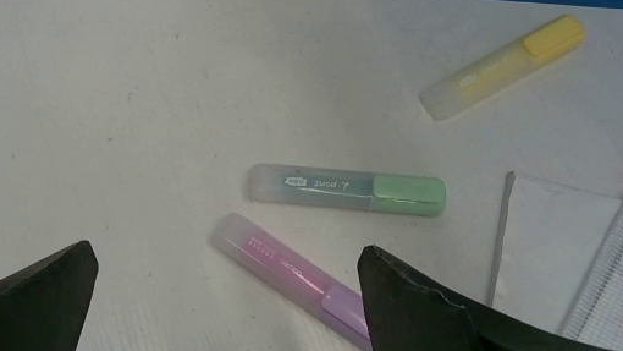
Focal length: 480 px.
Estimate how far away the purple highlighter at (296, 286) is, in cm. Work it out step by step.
Actual size ≈ 2.4 cm
Edges: (288, 298), (311, 264)
Size in pixels = sqrt((311 - 288)^2 + (298 - 264)^2) = 41 px
Depth = focal length * actual size / size in pixels = 480 * 2.4 / 41 = 28.1 cm
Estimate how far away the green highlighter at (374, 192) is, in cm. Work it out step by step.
Actual size ≈ 11.8 cm
Edges: (249, 182), (445, 198)
Size in pixels = sqrt((445 - 249)^2 + (198 - 182)^2) = 197 px
Depth = focal length * actual size / size in pixels = 480 * 11.8 / 197 = 28.8 cm
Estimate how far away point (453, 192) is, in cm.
29.9
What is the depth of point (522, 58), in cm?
31.2
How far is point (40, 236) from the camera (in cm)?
30.0
